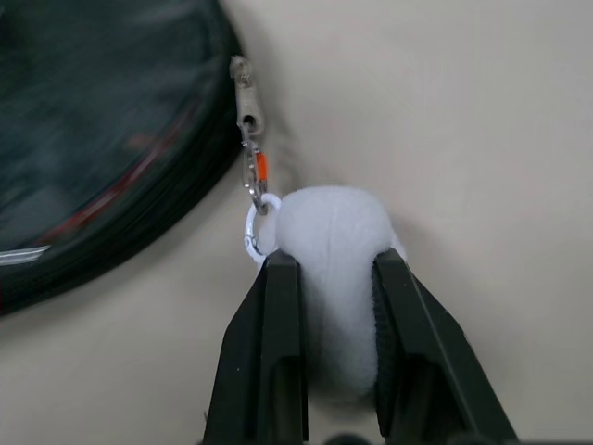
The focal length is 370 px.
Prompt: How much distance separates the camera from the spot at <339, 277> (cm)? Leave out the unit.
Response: 7.6

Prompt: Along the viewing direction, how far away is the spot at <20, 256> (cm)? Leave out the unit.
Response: 11.4

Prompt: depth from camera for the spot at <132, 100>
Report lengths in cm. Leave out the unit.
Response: 14.0

